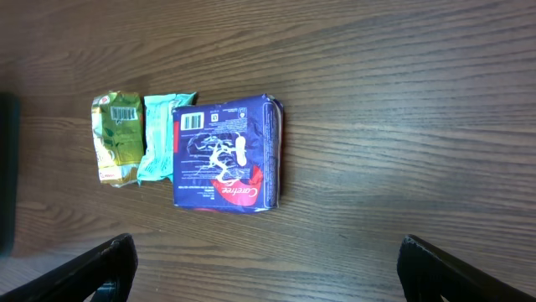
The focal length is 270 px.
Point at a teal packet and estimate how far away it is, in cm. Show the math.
Location: (155, 170)
Opposite edges: (162, 178), (170, 94)
Apparent size = √((170 - 162)² + (178 - 94)²) = 84 px
True size ≈ 11.7 cm
Distance = focal length · true size / apparent size = 270 · 11.7 / 84 = 37.6 cm
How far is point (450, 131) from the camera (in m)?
0.26
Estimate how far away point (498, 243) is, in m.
0.24
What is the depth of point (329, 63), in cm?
31.4
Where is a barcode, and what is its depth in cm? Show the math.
Location: (123, 113)
Opposite edges: (110, 113), (136, 113)
Apparent size = 136 - 110 = 26 px
True size ≈ 3.2 cm
Distance = focal length · true size / apparent size = 270 · 3.2 / 26 = 33.2 cm
